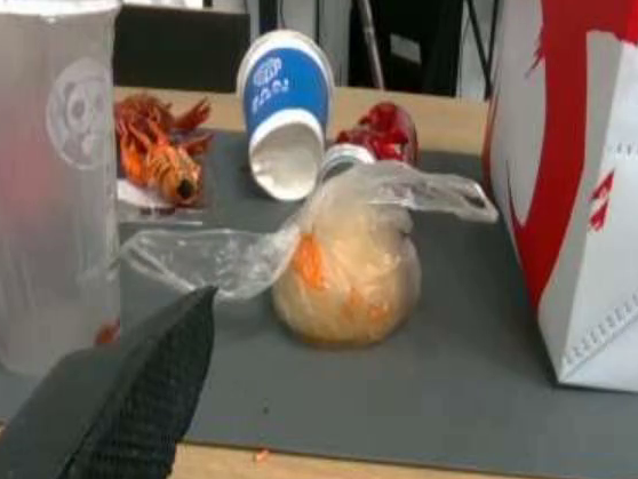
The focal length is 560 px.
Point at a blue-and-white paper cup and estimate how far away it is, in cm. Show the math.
Position in the image: (286, 77)
Edges: (244, 115), (328, 115)
Size in the image = 328 - 244 = 84 px
Real size ~ 7.2 cm
Distance = focal length * real size / size in the image = 560 * 7.2 / 84 = 48.0 cm
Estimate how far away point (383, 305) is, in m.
0.302
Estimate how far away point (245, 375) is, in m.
0.278
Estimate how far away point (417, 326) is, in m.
0.323
